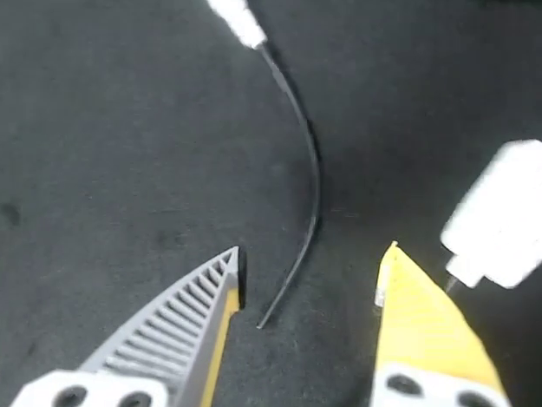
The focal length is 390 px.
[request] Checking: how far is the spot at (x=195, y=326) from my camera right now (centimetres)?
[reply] 9.3 centimetres
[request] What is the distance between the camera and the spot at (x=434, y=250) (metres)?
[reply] 0.166 metres
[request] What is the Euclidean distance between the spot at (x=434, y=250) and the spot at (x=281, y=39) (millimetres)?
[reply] 108 millimetres
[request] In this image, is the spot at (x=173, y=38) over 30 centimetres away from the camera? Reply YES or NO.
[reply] NO
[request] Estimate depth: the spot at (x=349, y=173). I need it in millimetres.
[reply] 166 millimetres
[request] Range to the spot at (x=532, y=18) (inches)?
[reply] 6.2 inches
